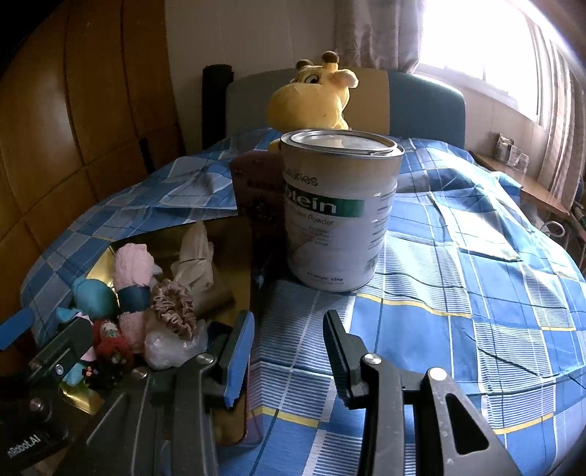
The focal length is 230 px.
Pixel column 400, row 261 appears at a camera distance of 29.4 centimeters.
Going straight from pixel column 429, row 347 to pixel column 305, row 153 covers 23.2 centimeters.
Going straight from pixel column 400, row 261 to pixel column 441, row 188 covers 34.9 centimeters.
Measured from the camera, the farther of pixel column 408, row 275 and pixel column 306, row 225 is pixel column 408, row 275.
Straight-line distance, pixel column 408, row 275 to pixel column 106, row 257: 48.2 centimeters.
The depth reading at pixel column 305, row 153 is 17.8 centimeters.
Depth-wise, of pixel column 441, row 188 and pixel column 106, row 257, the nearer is pixel column 106, row 257.
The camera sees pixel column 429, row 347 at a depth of 19.4 centimeters.
